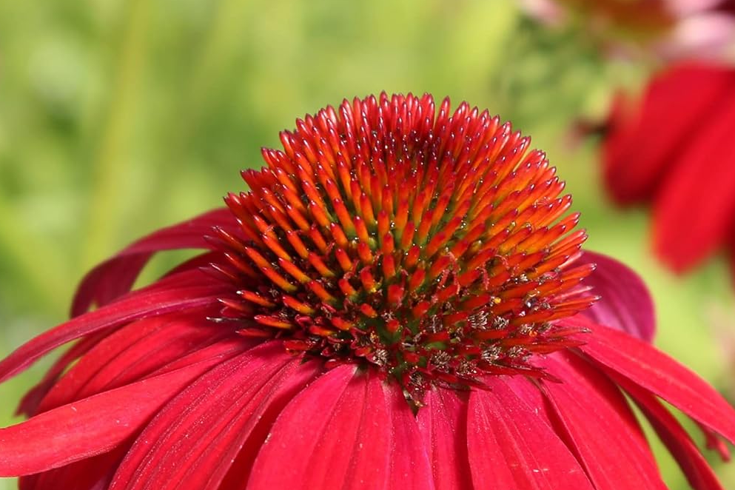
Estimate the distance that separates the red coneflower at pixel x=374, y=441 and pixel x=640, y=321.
I get 44 mm.
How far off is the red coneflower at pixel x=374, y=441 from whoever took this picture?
Depth: 182 mm.
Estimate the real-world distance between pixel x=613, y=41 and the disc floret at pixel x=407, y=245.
My estimate is 114 mm.
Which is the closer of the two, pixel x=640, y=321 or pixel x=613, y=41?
Pixel x=640, y=321, I think.
